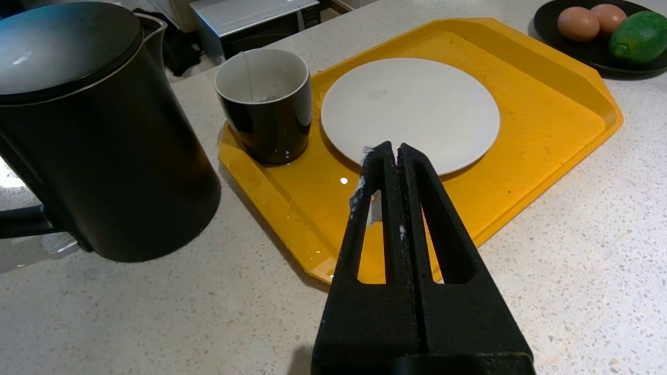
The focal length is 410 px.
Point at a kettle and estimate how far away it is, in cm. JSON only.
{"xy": [79, 126], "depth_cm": 26.8}
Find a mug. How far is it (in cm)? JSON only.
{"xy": [265, 105], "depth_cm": 36.6}
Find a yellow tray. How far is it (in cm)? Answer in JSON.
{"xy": [546, 107], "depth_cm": 50.4}
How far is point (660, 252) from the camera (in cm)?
37.6
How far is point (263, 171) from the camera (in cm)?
43.4
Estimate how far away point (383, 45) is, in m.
0.569
